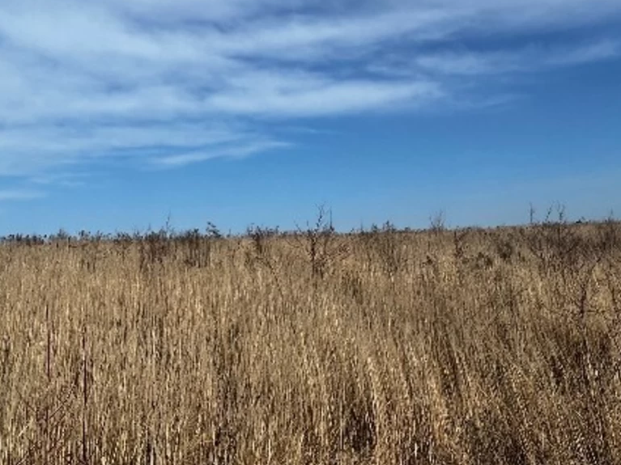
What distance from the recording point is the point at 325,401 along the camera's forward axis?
462 centimetres

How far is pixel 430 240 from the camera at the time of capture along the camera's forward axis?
17.7 meters

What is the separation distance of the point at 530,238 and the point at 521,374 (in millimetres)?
12984

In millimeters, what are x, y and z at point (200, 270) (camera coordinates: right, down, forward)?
(-1567, 541, 10418)

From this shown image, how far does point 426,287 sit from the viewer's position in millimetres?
8534

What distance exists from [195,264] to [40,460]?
823cm

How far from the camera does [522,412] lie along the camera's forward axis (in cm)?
422

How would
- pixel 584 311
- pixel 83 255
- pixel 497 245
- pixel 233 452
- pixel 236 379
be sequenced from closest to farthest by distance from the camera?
pixel 233 452 → pixel 236 379 → pixel 584 311 → pixel 83 255 → pixel 497 245

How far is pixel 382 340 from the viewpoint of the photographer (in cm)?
589

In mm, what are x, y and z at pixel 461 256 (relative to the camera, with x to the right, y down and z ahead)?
(2947, 474, 12722)

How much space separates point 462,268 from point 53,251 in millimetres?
8293

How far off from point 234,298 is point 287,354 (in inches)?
85.2

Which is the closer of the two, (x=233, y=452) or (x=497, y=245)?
(x=233, y=452)

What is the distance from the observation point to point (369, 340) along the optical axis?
231 inches

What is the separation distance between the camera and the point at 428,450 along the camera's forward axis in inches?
163

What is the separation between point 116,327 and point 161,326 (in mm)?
372

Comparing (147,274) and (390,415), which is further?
(147,274)

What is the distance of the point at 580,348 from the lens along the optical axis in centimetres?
580

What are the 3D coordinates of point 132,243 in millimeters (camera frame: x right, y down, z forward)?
(-4150, 205, 16989)

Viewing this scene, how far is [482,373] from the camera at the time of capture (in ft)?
17.4

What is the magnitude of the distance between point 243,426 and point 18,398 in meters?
1.42

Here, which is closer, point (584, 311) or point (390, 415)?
point (390, 415)

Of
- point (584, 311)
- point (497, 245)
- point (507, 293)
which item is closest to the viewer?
point (584, 311)
